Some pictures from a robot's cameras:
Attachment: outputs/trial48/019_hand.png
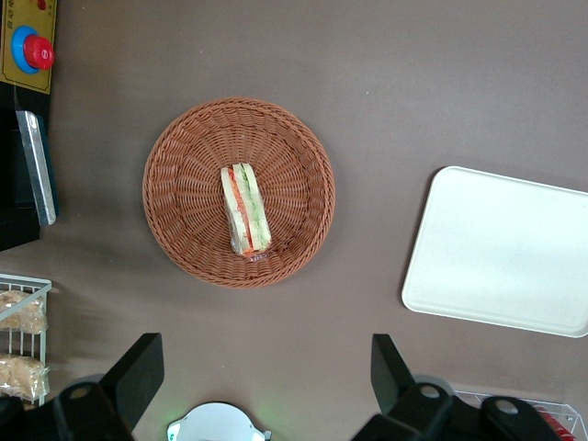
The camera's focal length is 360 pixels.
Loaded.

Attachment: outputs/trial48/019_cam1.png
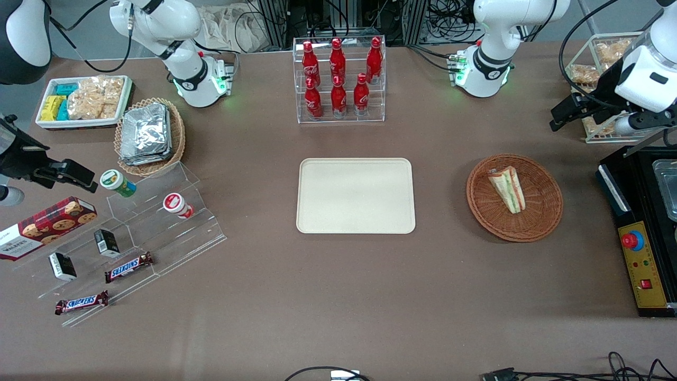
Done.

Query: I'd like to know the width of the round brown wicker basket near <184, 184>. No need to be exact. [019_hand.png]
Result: 29 cm
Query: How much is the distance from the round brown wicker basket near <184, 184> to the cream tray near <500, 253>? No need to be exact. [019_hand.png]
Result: 56 cm
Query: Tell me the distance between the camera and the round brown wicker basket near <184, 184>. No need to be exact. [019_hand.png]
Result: 58 cm
